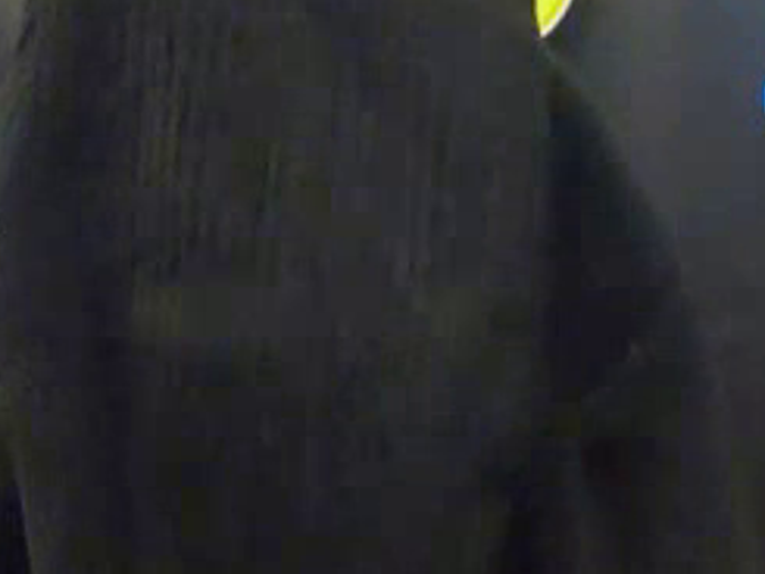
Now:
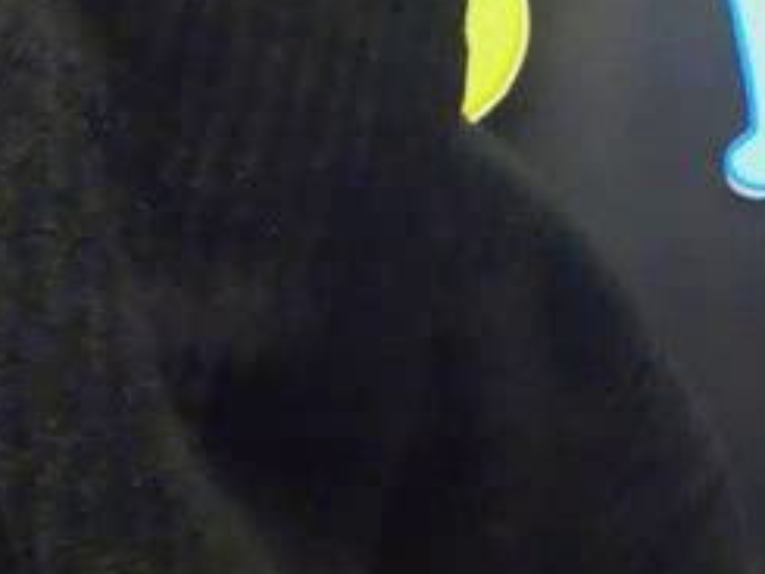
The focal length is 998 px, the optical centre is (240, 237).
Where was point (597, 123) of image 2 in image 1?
[647, 52]
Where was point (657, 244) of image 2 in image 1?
[699, 170]
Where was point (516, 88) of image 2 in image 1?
[571, 15]
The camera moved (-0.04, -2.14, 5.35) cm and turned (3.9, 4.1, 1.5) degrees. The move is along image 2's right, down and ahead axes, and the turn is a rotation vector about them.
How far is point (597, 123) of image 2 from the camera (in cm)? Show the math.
In image 1: (647, 52)
Lens distortion: too large to triangulate
Depth ≈ 65.7 cm
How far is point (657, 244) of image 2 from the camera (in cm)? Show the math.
In image 1: (699, 170)
Lens distortion: too large to triangulate
Depth ≈ 64.4 cm
